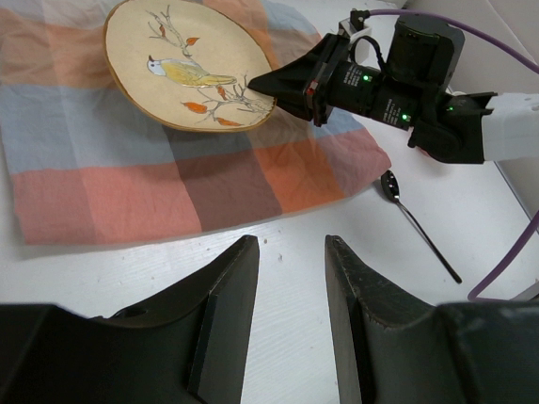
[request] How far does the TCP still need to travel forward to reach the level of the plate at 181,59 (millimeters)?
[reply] 316 millimeters
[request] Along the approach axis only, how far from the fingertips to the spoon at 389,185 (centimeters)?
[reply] 29.5 centimeters
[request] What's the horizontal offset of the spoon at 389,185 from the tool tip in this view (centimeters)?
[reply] Right 14.0 centimeters
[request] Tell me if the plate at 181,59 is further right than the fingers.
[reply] Nope
